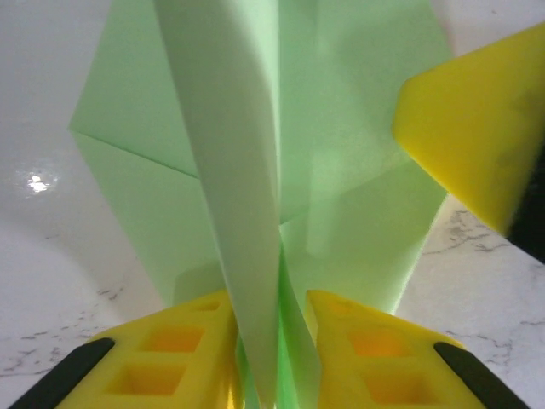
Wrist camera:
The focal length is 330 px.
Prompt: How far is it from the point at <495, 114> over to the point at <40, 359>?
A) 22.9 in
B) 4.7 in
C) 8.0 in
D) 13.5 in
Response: B)

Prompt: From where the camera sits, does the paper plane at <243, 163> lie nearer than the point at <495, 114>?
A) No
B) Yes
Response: A)

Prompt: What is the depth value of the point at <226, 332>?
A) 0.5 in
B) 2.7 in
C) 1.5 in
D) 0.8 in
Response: B)

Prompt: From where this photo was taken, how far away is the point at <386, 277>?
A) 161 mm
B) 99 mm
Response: B)

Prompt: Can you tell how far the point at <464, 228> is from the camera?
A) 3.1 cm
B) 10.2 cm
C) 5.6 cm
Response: B)

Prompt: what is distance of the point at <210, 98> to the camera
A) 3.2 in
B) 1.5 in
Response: A)

